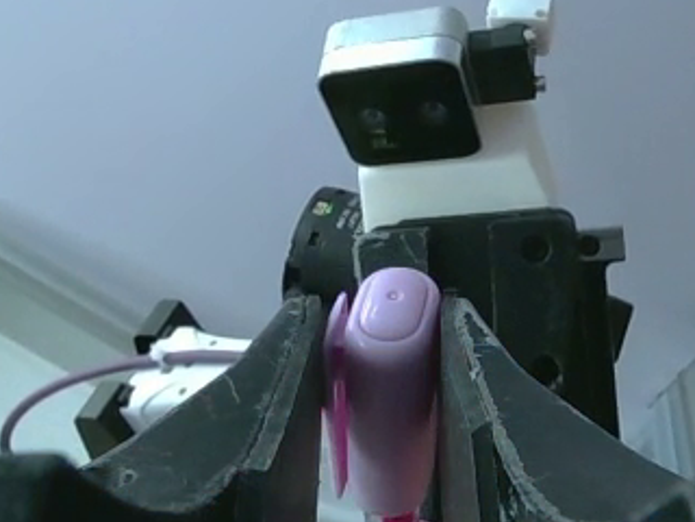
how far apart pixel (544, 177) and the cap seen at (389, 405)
5.4 inches
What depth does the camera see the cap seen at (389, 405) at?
5.3 inches
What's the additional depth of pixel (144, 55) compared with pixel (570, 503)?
25.9 inches
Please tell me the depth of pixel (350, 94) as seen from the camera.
9.4 inches
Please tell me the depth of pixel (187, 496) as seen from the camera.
2.7 inches
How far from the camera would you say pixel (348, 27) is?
9.6 inches
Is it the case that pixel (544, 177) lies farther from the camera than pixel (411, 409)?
yes
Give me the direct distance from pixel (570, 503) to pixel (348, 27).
7.8 inches
